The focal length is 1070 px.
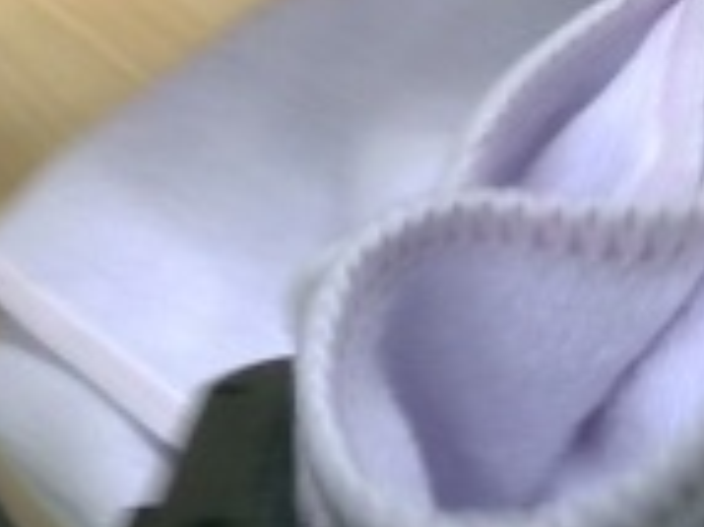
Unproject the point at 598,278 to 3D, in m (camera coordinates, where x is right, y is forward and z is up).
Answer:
(0.022, 0.096, -0.001)

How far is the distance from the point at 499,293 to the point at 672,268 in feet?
0.056

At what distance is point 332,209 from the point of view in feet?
0.685

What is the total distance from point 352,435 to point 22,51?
242 millimetres

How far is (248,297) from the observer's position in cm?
20.0

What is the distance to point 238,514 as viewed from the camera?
77 mm

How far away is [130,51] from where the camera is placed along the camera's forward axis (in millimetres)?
290

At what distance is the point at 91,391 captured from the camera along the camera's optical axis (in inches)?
7.82

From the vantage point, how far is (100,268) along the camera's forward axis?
209mm

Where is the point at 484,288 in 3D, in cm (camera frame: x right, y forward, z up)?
(1.2, 9.5, -0.2)

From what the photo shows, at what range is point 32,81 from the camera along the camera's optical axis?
0.945 ft

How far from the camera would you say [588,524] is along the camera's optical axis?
0.259 ft

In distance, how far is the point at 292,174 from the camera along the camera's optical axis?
21.7cm

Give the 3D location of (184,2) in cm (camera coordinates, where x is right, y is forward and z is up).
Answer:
(-4.5, 30.0, 7.0)
